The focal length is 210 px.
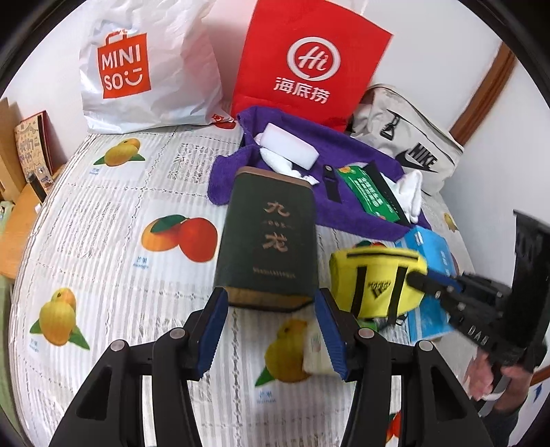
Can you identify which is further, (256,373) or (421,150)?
(421,150)

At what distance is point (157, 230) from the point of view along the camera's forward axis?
0.666ft

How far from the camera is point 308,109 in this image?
33.4 centimetres

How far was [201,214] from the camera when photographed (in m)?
0.229

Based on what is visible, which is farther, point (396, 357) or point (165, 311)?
point (165, 311)

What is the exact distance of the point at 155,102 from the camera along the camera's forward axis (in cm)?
21.8

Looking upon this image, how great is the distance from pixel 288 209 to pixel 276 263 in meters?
0.054

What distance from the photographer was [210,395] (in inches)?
5.46

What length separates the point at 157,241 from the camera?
7.76 inches

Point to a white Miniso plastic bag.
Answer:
(148, 65)

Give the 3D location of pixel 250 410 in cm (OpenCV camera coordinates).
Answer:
(-1.9, 15.0, 14.0)

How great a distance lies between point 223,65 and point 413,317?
0.510 metres

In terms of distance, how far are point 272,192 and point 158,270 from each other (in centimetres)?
13.2

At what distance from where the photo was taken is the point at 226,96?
330 mm

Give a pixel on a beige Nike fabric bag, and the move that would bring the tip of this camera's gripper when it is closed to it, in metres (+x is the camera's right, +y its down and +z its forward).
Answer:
[409,138], offset (0.304, -0.256, 0.222)

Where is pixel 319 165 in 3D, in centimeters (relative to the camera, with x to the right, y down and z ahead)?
(8.0, -12.3, 33.1)

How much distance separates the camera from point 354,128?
0.411 m

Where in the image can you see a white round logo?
(309,58)

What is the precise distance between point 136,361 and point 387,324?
9.81 inches

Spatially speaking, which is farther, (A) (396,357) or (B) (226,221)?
(B) (226,221)
